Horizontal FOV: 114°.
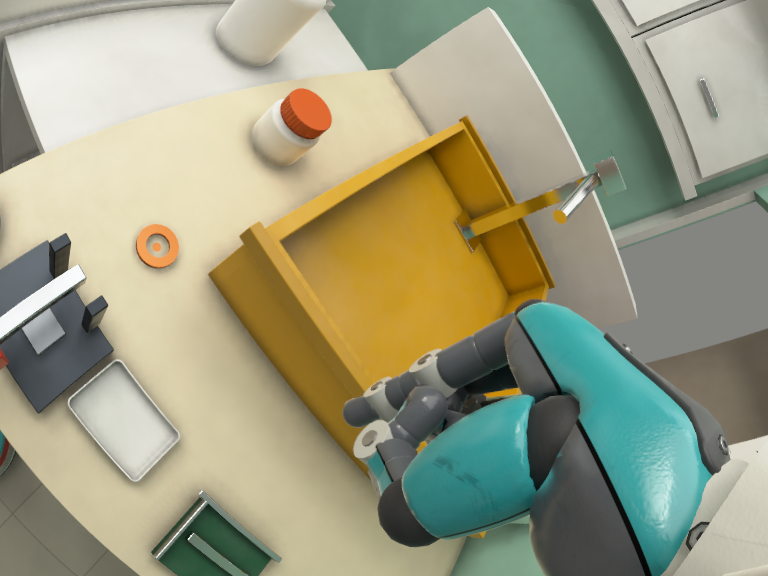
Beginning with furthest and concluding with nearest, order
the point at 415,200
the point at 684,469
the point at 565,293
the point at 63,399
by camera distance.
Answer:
the point at 565,293, the point at 415,200, the point at 63,399, the point at 684,469

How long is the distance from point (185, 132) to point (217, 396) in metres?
0.465

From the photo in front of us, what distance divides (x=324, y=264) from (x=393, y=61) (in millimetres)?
1738

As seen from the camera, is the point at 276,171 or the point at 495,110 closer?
the point at 276,171

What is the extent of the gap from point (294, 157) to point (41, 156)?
478 millimetres

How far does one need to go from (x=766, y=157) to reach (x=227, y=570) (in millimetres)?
2340

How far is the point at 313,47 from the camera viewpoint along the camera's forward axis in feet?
3.355

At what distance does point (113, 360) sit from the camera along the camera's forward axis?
430 mm

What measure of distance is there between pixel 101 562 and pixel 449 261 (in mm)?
1604

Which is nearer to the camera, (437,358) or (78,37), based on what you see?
(437,358)

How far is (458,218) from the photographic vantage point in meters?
1.203

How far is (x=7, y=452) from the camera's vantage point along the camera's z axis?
69.4 cm

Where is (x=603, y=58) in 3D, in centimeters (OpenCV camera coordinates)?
(106.8, -111.6, 143.8)

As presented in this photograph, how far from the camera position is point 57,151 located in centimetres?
41.4

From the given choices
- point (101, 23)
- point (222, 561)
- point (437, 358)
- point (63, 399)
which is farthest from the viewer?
point (101, 23)

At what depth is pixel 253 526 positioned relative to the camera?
498 millimetres

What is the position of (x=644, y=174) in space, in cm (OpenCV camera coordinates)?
(135.0, -58.8, 163.0)

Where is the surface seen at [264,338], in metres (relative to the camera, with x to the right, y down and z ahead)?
(-0.189, 0.080, 0.589)

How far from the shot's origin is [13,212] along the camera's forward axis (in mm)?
352

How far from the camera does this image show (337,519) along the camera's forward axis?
611 millimetres

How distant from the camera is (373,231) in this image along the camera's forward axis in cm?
88.4

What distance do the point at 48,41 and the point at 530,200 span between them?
1269mm

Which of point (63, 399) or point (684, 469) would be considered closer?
point (684, 469)
